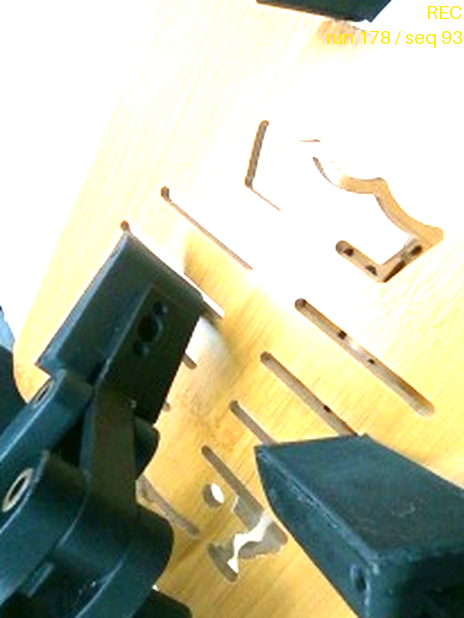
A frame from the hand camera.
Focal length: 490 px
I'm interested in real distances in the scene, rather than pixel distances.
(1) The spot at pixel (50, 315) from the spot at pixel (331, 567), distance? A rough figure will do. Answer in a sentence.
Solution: The real-world distance between the spot at pixel (50, 315) and the spot at pixel (331, 567) is approximately 12 centimeters.
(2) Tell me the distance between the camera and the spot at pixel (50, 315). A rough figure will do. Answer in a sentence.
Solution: In camera coordinates, the spot at pixel (50, 315) has a depth of 15 centimeters.
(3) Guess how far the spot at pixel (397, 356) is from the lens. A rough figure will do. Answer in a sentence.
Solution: The range from the camera to the spot at pixel (397, 356) is 9 centimeters.
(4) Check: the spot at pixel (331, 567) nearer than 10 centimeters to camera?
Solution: Yes
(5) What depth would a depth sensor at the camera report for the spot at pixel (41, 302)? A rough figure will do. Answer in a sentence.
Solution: In this image, the depth of the spot at pixel (41, 302) is roughly 16 centimeters.
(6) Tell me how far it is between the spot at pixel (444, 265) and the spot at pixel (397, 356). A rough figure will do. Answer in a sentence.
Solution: The distance of the spot at pixel (444, 265) from the spot at pixel (397, 356) is about 2 centimeters.
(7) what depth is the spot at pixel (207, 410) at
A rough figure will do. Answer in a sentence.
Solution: The spot at pixel (207, 410) has a depth from the camera of 11 centimeters.
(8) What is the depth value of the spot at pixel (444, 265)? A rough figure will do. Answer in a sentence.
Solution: The range from the camera to the spot at pixel (444, 265) is 8 centimeters.
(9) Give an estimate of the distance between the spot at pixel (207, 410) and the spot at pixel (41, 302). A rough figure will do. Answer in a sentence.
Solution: The vector from the spot at pixel (207, 410) to the spot at pixel (41, 302) has a length of 7 centimeters.
